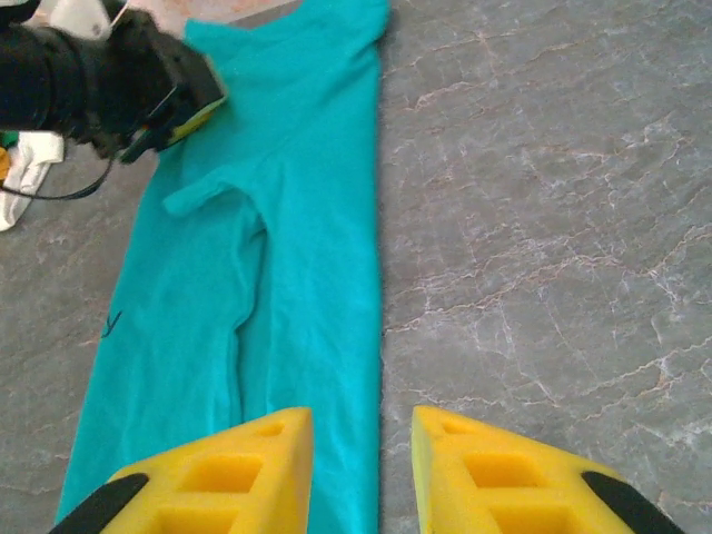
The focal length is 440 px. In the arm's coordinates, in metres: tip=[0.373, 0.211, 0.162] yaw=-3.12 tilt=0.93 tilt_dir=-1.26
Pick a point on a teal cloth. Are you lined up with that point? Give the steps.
Teal cloth: at (246, 314)
Where the gripper would land, going straight down: (468, 444)
Gap right in the picture ≈ -0.131 m
Gap up in the picture ≈ 0.080 m
Picture right, in the arm's axes = (cos(yaw), sin(yaw)) = (cos(-3.12), sin(-3.12)) = (-1.000, -0.022)
Picture up, in the arm's axes = (-sin(yaw), cos(yaw)) = (0.022, -1.000)
Move = gap right * picture right + gap up * picture up = -0.131 * (-1.000, -0.022) + 0.080 * (0.022, -1.000) = (0.133, -0.077) m
New position = tip + move = (0.373, 0.211) + (0.133, -0.077) = (0.506, 0.134) m
Distance to move = sqrt(0.133^2 + (-0.077)^2) = 0.154 m
Lined up (within 0.02 m)? 0.154 >= 0.02, so no
